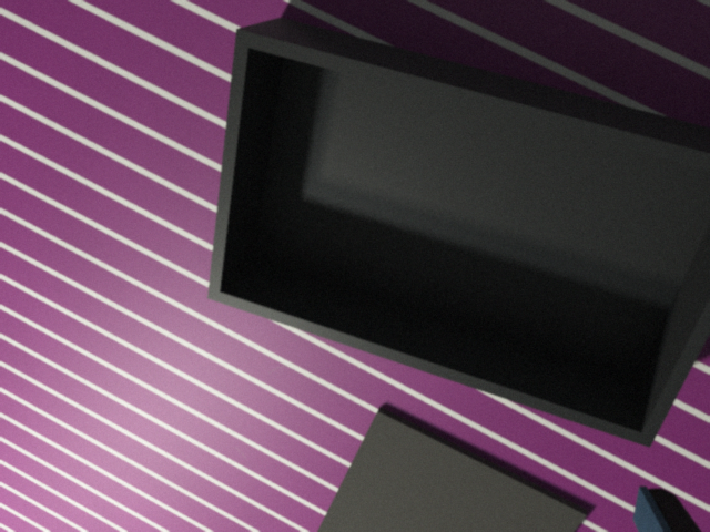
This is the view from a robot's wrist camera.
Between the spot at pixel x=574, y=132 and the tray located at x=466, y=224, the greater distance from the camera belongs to the tray located at x=466, y=224.
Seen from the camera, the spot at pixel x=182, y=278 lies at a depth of 25.5 centimetres.
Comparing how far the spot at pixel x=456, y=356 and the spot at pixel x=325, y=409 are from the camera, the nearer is the spot at pixel x=456, y=356.
